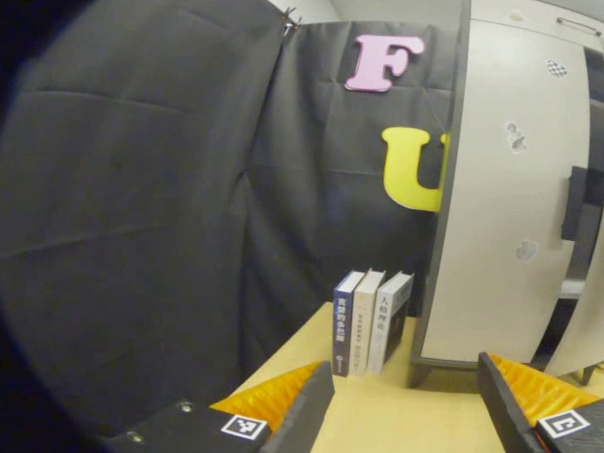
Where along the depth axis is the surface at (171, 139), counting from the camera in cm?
74.3
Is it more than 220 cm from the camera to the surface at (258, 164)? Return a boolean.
false
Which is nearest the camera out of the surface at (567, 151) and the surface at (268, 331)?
surface at (567, 151)
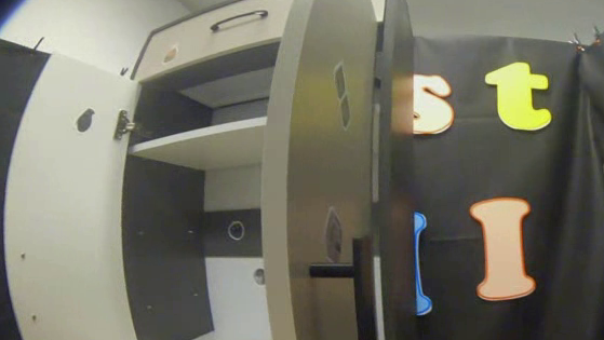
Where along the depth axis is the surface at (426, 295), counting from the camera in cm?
81.2
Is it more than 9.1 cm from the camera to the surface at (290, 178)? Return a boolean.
true
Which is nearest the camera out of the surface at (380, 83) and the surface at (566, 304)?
surface at (380, 83)
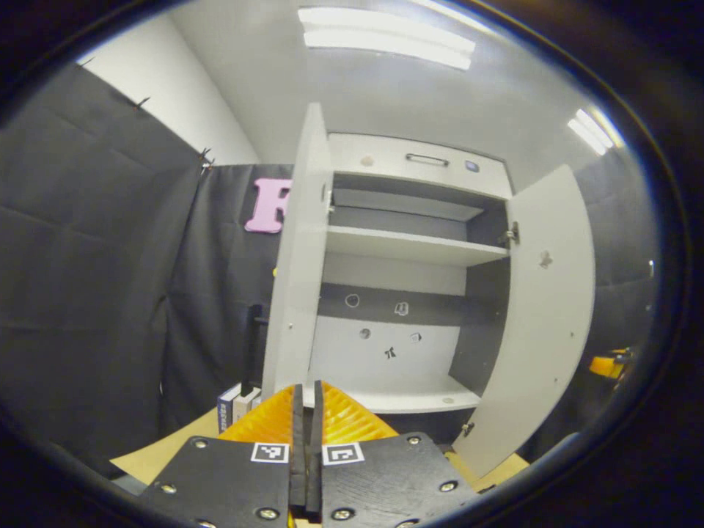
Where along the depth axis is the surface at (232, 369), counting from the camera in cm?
65.4
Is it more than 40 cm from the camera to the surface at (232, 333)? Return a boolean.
true
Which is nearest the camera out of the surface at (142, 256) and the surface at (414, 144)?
surface at (414, 144)
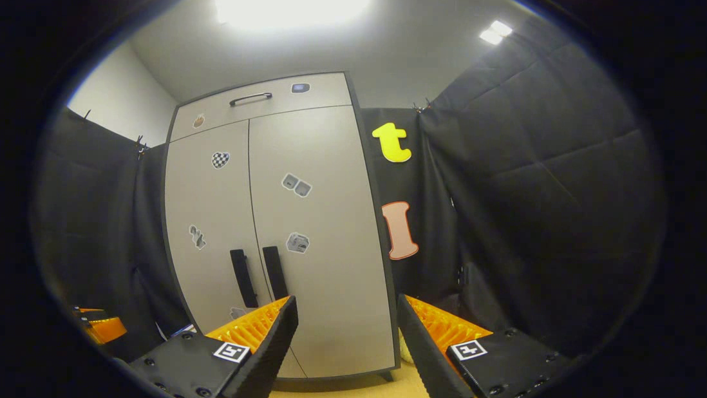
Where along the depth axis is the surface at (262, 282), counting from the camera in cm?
37.1
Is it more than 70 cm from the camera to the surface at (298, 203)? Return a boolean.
false
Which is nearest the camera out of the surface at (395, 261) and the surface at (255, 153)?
surface at (255, 153)
